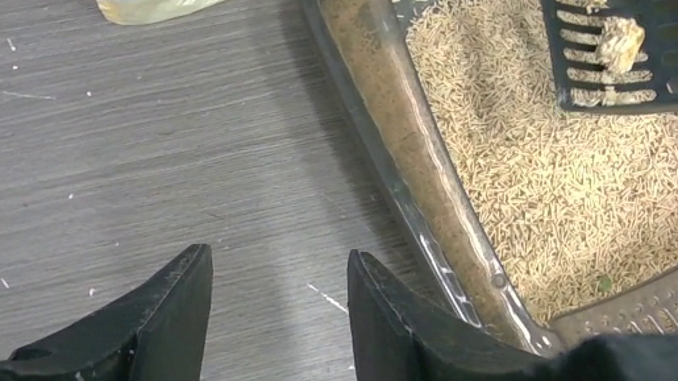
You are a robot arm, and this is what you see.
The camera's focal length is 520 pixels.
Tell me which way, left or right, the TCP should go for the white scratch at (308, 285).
right
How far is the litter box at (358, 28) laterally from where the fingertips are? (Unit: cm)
right 4.2 centimeters
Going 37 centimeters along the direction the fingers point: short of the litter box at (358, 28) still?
no
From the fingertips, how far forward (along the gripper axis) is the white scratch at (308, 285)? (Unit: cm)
9.0 centimeters
